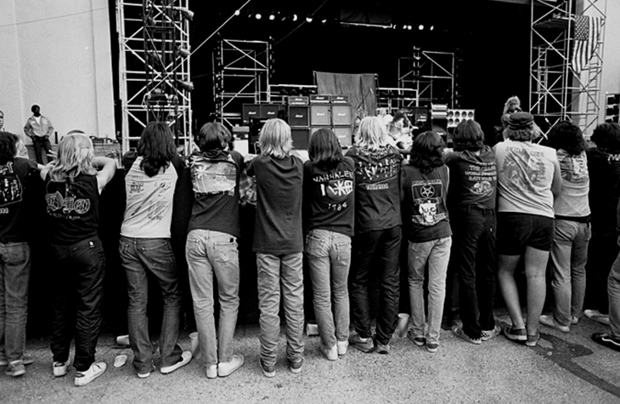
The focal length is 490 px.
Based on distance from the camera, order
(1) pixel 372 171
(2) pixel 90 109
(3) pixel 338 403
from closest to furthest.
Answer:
(3) pixel 338 403, (1) pixel 372 171, (2) pixel 90 109

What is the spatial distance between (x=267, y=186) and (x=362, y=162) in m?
0.76

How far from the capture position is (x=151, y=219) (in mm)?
3316

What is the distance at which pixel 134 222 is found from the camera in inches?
131

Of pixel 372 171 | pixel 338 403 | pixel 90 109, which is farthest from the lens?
pixel 90 109

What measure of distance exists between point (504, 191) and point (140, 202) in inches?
107

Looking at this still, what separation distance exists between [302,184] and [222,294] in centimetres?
94

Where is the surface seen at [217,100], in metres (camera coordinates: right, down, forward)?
(-2.80, -3.08, 15.05)

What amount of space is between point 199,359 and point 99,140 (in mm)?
7715

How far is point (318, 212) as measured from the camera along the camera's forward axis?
350 centimetres

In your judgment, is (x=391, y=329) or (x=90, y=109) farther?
(x=90, y=109)

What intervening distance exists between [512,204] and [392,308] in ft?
4.08

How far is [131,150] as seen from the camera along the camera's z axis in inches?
138

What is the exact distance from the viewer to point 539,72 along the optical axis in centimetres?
1352

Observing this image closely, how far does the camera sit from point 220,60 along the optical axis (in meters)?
15.3

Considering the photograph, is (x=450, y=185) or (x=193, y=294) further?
(x=450, y=185)

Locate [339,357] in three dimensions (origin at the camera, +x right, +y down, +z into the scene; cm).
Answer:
(22, 115, 364)

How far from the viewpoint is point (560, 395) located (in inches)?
124

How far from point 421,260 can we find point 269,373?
1.39 metres

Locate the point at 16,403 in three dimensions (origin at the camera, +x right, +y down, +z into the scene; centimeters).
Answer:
(-180, 124, 304)

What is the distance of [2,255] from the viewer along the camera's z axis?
10.7ft

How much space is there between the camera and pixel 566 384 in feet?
10.8

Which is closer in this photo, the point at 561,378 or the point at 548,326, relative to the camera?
the point at 561,378
